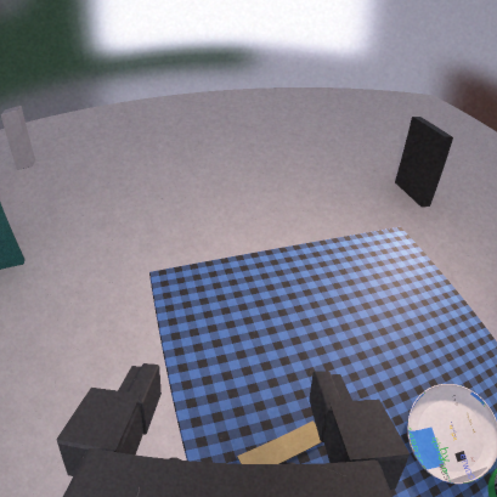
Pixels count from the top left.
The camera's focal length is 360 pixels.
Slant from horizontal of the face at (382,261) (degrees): 0°
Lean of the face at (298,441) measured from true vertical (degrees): 90°
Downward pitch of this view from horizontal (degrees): 40°
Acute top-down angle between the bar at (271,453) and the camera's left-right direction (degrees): 26°
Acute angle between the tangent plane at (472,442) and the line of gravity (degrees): 90°
